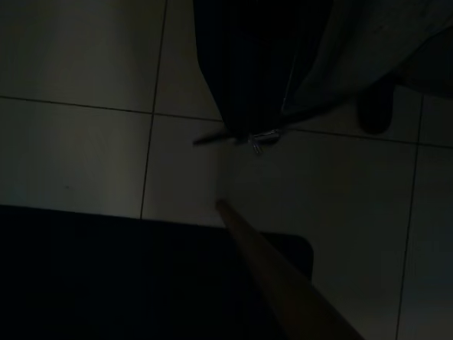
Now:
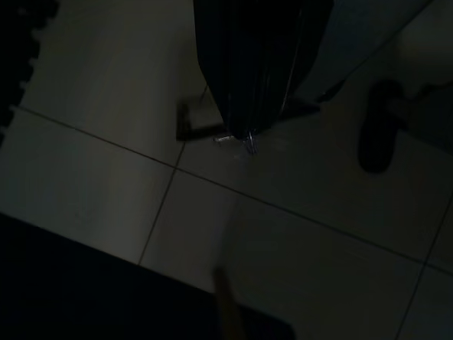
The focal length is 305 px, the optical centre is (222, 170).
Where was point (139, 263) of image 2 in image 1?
[141, 216]
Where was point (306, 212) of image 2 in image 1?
[292, 123]
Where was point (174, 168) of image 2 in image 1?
[152, 113]
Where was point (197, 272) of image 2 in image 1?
[201, 212]
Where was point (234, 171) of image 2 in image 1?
[211, 101]
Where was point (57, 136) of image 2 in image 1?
[29, 113]
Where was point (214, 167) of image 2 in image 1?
[191, 103]
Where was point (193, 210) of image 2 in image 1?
[182, 151]
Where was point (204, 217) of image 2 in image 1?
[194, 155]
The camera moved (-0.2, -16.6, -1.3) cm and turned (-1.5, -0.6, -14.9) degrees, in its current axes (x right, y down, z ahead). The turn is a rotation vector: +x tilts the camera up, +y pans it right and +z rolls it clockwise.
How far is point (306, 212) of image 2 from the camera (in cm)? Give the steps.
Match in image 1: (292, 123)
Lens distortion: small
Without the rotation = (292, 123) rotated by (1.5, 0.6, 14.9) degrees = (306, 135)
Disparity in y = 135 - 212 = -77 px
Pixels from centre = 135 - 170 = -35 px
Depth = (focal length × move down - pixels from centre × move ahead) / disparity = (305 × (-16.6) - (-35) × (-1.3)) / (-77) = (-5063 - 45.5) / (-77) = -5108.5 / (-77) = 66.3 cm
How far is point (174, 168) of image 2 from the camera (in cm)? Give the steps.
Match in image 1: (152, 113)
Lens distortion: small
Without the rotation = (152, 113) rotated by (1.5, 0.6, 14.9) degrees = (173, 89)
Disparity in y = 89 - 168 = -79 px
Pixels from centre = 89 - 170 = -81 px
Depth = (focal length × move down - pixels from centre × move ahead) / disparity = (305 × (-16.6) - (-81) × (-1.3)) / (-79) = (-5063 - 105.3) / (-79) = -5168.3 / (-79) = 65.4 cm
